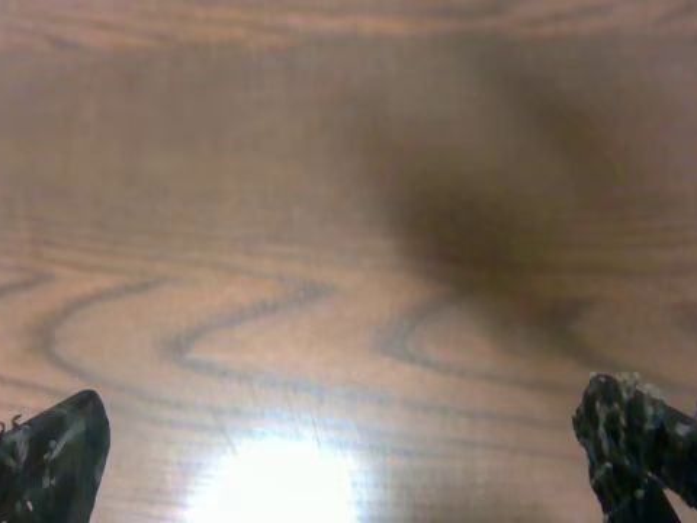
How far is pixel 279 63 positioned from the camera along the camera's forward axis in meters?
0.336

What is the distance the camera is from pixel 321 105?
0.326 m

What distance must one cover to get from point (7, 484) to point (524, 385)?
0.264 m

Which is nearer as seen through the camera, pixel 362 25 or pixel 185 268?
pixel 185 268

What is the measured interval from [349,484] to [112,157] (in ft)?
0.894

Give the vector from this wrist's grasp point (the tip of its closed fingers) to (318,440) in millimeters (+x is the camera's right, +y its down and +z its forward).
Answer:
(-14, 73, 187)

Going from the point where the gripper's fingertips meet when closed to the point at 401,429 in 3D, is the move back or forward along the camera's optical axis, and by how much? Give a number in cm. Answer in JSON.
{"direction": "forward", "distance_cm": 18.5}

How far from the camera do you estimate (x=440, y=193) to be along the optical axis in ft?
1.006

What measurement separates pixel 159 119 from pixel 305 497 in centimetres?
27.3

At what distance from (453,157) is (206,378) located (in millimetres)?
213

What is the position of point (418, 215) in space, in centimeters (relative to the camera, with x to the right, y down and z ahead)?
(4.5, -2.9, 30.5)

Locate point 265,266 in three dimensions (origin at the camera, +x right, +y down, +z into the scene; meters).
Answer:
(-0.055, 0.003, 0.306)

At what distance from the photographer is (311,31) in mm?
339

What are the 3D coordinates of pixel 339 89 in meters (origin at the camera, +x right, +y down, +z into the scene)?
(-0.007, -0.120, 0.328)

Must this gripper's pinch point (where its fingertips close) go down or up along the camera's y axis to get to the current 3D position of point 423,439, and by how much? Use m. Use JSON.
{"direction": "down", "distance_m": 0.069}

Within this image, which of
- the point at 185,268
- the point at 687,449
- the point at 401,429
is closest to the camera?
the point at 687,449

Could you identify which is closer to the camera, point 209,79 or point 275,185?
point 275,185

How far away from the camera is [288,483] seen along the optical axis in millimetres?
278

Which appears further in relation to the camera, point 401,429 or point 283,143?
point 283,143

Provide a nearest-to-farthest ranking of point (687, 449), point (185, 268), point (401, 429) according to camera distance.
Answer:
point (687, 449)
point (401, 429)
point (185, 268)

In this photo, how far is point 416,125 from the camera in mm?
318

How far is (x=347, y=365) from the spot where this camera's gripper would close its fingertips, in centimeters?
19.7

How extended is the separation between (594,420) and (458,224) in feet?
0.715

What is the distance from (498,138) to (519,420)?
0.577ft

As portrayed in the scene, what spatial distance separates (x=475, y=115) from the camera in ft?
1.036

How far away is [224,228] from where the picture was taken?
0.314m

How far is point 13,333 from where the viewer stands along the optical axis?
0.311 metres
